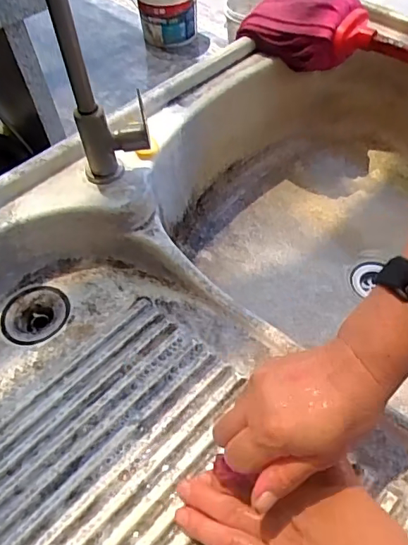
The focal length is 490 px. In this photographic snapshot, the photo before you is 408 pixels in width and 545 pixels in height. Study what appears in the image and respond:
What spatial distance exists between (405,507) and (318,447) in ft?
0.364

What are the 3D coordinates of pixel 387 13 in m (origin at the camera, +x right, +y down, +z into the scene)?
(0.278, -0.391, 0.704)

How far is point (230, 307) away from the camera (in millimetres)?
488

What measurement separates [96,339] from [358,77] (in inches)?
21.13

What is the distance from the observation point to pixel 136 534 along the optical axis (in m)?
0.369

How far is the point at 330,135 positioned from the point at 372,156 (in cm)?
7.8

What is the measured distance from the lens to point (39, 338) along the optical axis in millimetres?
510

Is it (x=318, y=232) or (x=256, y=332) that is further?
(x=318, y=232)

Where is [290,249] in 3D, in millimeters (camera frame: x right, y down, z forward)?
(128, -34, 709)

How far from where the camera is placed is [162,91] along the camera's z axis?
0.595m

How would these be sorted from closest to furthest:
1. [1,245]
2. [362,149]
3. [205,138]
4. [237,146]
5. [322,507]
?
[322,507]
[1,245]
[205,138]
[237,146]
[362,149]

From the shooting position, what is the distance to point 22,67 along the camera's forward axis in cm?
134.0

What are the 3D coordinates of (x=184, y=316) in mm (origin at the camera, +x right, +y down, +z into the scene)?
(-19, 43, 494)

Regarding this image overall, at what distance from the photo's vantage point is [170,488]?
384 mm

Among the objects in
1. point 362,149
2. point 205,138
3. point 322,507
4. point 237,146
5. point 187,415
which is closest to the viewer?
point 322,507

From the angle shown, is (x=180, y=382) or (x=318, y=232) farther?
(x=318, y=232)

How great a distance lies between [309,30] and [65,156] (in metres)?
0.364

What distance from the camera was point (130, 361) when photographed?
46.7cm

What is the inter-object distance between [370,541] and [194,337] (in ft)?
0.764

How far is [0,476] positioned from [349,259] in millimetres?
510

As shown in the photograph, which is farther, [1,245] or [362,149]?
[362,149]

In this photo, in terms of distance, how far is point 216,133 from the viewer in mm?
665

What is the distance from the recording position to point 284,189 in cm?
75.6
